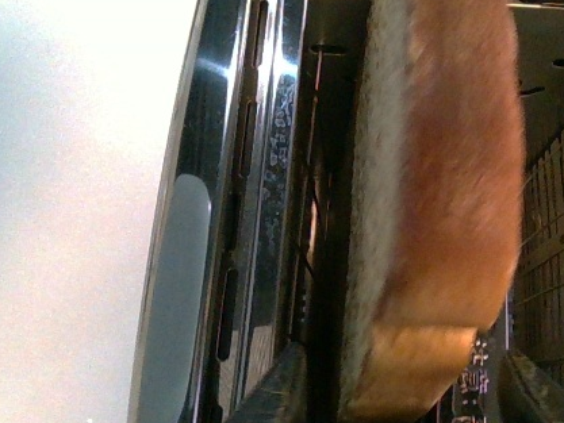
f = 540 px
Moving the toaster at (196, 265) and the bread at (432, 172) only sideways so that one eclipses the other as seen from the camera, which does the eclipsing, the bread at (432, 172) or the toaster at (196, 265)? The bread.
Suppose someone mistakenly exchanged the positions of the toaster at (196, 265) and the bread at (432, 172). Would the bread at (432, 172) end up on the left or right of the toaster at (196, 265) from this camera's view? Left.
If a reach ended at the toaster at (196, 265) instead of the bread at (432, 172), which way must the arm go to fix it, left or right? Right.
